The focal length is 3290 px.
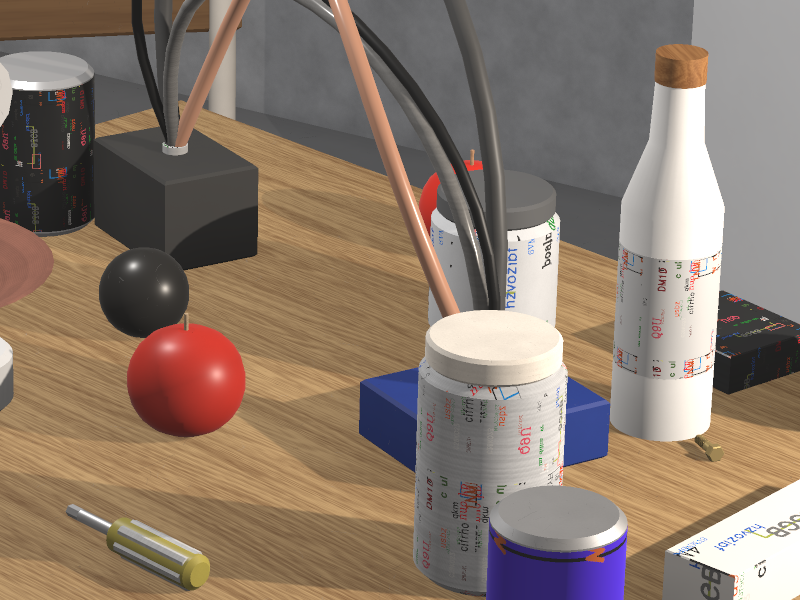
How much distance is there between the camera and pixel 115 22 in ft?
11.018

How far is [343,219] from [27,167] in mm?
223

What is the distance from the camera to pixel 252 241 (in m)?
2.192

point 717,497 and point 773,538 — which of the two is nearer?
point 773,538

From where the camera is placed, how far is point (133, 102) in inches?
204.40

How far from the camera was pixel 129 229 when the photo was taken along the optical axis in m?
2.196

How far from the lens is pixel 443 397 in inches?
67.43

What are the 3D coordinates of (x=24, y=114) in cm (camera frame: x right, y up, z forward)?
(-24.9, 12.3, 218.6)

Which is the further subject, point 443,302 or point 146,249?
point 146,249

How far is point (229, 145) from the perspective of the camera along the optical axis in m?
2.402

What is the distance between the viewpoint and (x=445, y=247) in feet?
6.705

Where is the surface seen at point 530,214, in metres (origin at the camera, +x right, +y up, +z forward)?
(0.080, 0.053, 2.029)

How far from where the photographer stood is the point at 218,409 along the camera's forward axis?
6.248 ft

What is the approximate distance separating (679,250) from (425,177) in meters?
3.018

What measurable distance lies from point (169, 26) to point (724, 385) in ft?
1.483

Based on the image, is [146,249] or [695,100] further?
[146,249]

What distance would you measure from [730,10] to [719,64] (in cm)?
6.1
